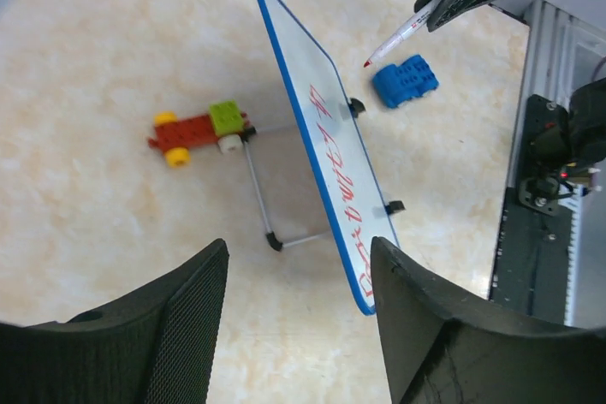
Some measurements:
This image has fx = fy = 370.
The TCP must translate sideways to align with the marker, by 87 mm right.
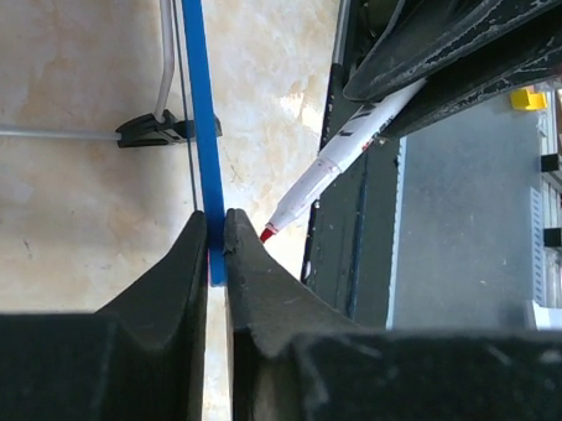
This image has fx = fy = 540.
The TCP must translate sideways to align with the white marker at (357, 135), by 44 mm right.
